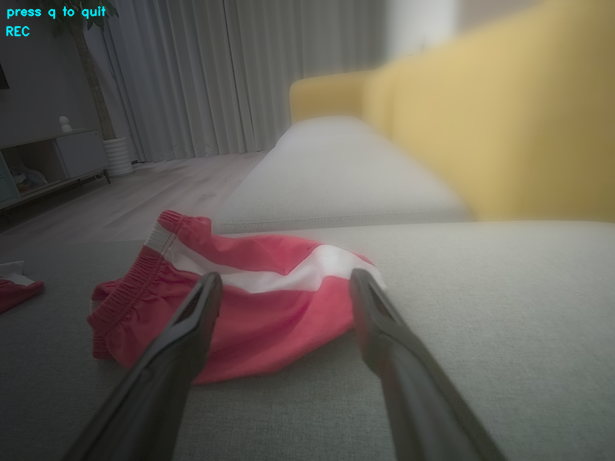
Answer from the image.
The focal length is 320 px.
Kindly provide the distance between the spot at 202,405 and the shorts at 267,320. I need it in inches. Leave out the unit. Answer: 2.9
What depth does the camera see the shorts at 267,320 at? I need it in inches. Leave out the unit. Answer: 9.2
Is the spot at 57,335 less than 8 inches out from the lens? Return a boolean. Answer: false
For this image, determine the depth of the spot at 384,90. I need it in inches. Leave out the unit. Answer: 67.1
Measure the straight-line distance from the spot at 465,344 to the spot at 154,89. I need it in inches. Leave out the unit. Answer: 164.4
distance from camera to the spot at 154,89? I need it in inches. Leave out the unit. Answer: 140.7
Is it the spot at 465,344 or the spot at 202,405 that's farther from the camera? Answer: spot at 465,344
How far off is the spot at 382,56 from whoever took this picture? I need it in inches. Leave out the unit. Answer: 135.1
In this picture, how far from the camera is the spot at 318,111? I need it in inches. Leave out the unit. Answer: 110.9
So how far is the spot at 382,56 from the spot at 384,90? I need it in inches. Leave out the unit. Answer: 81.1
